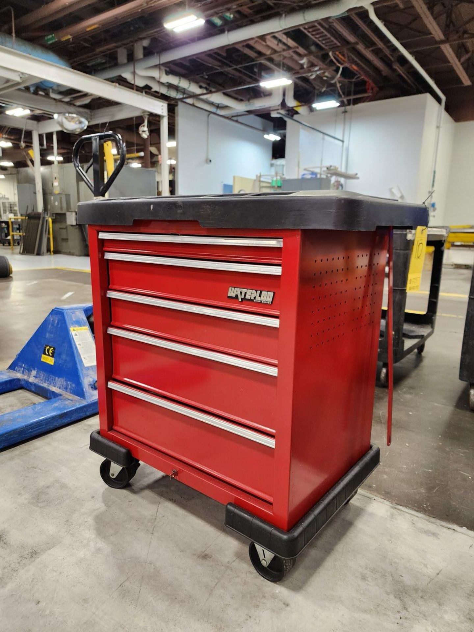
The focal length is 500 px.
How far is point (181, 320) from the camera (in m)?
1.303
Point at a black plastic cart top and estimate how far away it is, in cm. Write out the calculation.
Location: (261, 211)
Endpoints: (79, 208), (426, 211)
Size in the image = √((426 − 79)² + (211 − 208)²) = 347 px
True size ≈ 76.3 cm
Distance = focal length × true size ÷ size in the image = 500 × 76.3 ÷ 347 = 109.9 cm
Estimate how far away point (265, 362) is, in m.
1.160
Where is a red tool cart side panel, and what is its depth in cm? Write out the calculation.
Location: (333, 359)
Endpoints: (287, 528), (351, 232)
Size in the image = √((351 − 287)² + (528 − 232)²) = 303 px
True size ≈ 75.6 cm
Distance = focal length × true size ÷ size in the image = 500 × 75.6 ÷ 303 = 124.8 cm
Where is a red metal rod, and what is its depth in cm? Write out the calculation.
Location: (389, 342)
Endpoints: (389, 444), (391, 228)
Size in the image = √((391 − 389)² + (444 − 228)²) = 216 px
True size ≈ 59.7 cm
Distance = focal length × true size ÷ size in the image = 500 × 59.7 ÷ 216 = 138.2 cm
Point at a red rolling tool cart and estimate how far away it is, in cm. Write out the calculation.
Location: (243, 350)
Endpoints: (221, 195), (274, 581)
Size in the image = √((274 − 221)² + (581 − 195)²) = 390 px
True size ≈ 97.1 cm
Distance = focal length × true size ÷ size in the image = 500 × 97.1 ÷ 390 = 124.5 cm
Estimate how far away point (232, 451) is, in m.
1.263
